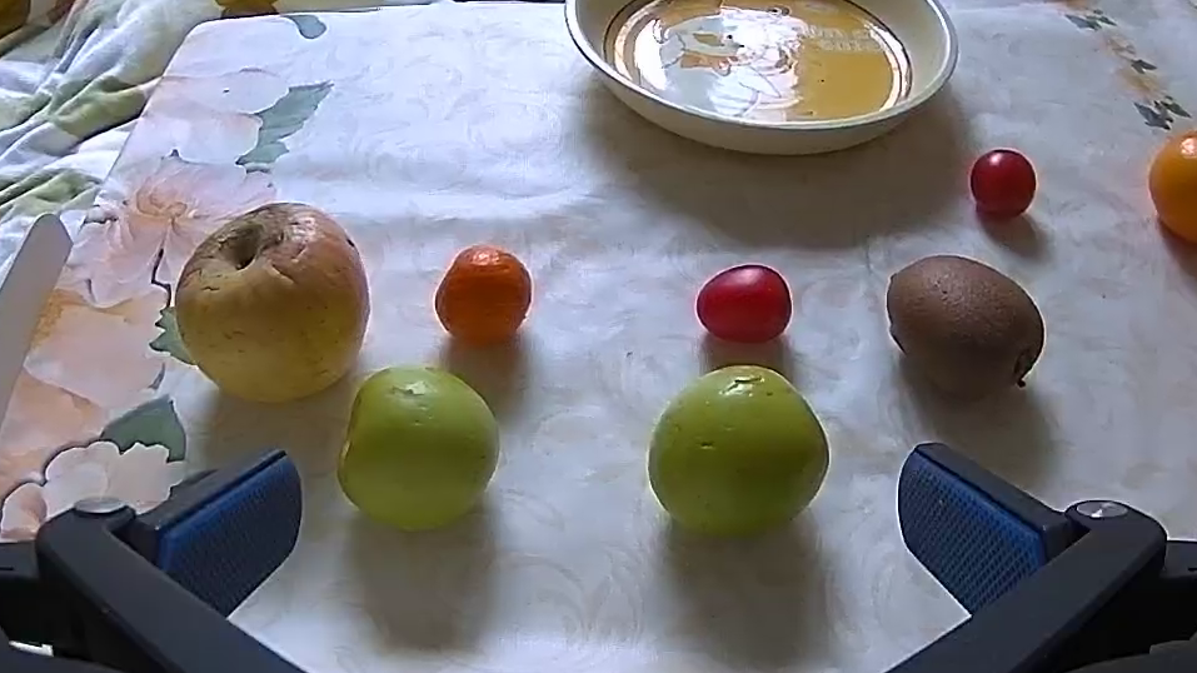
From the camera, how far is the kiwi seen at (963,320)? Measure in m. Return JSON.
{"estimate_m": 0.306}
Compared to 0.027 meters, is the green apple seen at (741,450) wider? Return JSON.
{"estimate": true}
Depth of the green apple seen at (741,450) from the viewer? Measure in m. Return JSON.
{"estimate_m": 0.264}
